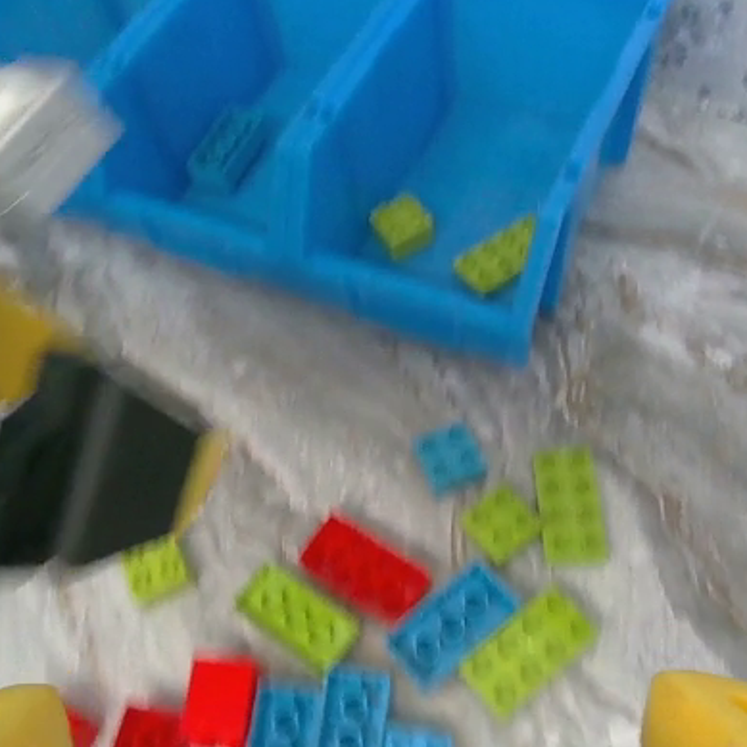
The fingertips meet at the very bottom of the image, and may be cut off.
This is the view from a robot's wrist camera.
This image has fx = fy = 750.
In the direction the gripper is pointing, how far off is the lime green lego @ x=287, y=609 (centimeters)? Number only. 24.3
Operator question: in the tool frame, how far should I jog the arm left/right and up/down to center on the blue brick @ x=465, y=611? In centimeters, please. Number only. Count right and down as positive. [5.8, 16.6]
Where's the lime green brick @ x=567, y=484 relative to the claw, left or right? right
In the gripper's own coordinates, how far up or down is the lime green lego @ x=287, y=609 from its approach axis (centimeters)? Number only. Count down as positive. 17.9
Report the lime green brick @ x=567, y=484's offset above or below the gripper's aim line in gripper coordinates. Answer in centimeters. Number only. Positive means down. 12.8
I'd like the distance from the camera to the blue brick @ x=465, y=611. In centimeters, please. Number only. 36.7
